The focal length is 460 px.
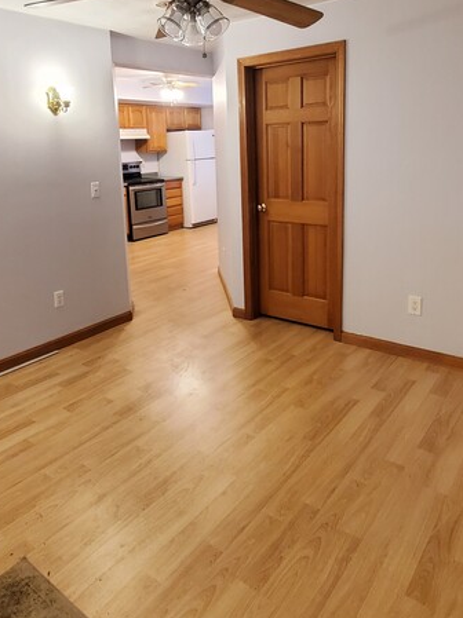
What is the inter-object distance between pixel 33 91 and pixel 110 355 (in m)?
1.94

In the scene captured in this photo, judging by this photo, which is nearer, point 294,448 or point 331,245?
point 294,448

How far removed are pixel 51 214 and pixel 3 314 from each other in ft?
2.52

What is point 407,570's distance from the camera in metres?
1.77

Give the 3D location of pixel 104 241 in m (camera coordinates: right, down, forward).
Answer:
(-1.03, -0.59, 3.75)

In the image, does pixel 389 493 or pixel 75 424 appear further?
pixel 75 424

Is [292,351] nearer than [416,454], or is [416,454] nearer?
[416,454]

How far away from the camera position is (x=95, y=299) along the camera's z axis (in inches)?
151

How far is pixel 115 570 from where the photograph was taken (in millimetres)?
1857

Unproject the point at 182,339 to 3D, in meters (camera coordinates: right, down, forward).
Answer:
(-0.38, 0.19, 3.73)

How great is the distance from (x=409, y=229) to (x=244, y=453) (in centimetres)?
173

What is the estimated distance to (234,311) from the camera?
410 centimetres

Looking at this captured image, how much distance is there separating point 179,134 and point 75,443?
6019 millimetres

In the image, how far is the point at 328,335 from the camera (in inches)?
142

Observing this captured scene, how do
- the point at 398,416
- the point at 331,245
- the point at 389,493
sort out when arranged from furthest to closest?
the point at 331,245
the point at 398,416
the point at 389,493

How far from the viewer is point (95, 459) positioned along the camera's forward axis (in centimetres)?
243

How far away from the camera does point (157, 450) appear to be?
2.46 m

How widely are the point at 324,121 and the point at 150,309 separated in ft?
7.65

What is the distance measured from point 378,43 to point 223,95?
4.77 ft

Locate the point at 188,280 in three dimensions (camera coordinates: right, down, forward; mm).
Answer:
(-476, -381, 5216)

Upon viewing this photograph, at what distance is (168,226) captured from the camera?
25.4 feet

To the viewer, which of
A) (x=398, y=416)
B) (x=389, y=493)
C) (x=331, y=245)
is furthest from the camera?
(x=331, y=245)

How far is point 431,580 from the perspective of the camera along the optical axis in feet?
5.68
